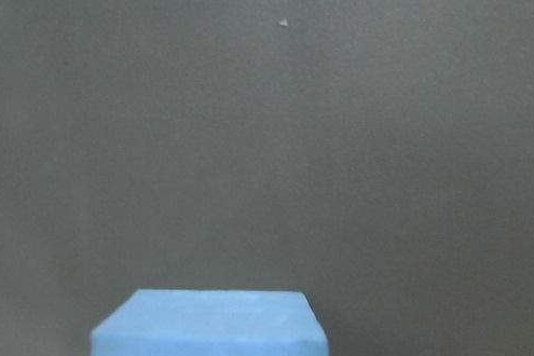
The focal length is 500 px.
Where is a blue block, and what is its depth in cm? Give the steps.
Position in the image: (176, 352)
Endpoints: (92, 352), (327, 352)
Apparent size = 327 - 92 = 235 px
True size ≈ 6.1 cm
Depth = focal length · true size / apparent size = 500 · 6.1 / 235 = 13.0 cm
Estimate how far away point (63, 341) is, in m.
0.192
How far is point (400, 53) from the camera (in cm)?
18.6
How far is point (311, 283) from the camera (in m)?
0.183
